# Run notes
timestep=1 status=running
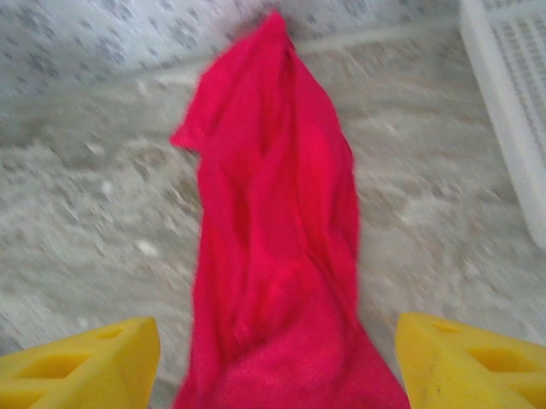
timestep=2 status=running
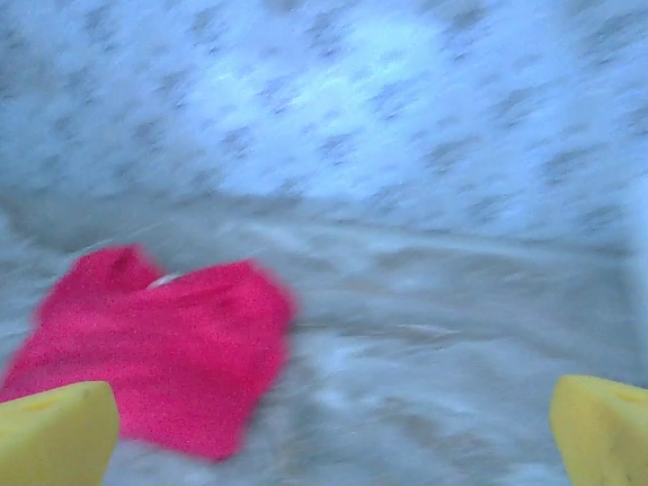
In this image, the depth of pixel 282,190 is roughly 54.6 cm.
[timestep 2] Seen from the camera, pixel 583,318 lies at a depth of 43.2 cm.
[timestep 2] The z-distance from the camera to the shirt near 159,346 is 39.8 cm.
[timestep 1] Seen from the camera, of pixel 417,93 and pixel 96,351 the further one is pixel 417,93.
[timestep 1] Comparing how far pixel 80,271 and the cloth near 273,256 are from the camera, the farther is pixel 80,271.
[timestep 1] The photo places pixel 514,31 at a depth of 37.9 cm.
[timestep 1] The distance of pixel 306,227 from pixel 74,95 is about 43.5 cm.
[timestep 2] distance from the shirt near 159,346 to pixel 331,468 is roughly 18.3 cm
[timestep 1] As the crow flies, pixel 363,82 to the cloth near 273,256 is 24.7 cm.
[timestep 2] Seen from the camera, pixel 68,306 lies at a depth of 43.3 cm.
